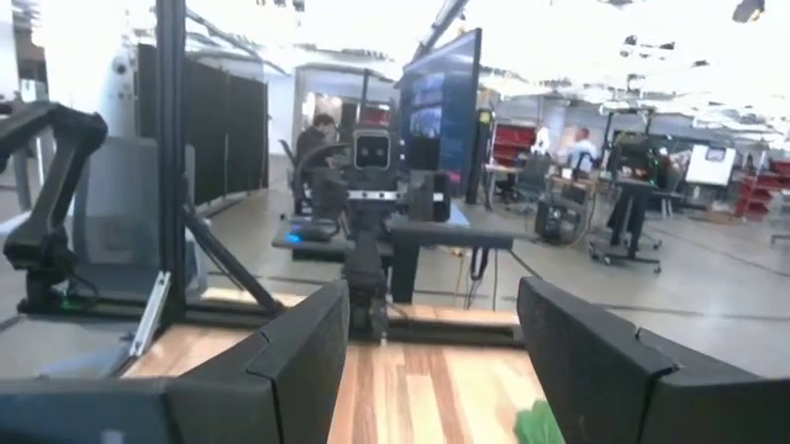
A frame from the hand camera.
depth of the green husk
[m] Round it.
Approximately 0.40 meters.

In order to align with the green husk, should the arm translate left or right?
I'd say right.

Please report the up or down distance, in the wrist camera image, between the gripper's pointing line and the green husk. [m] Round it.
Approximately 0.27 meters down.

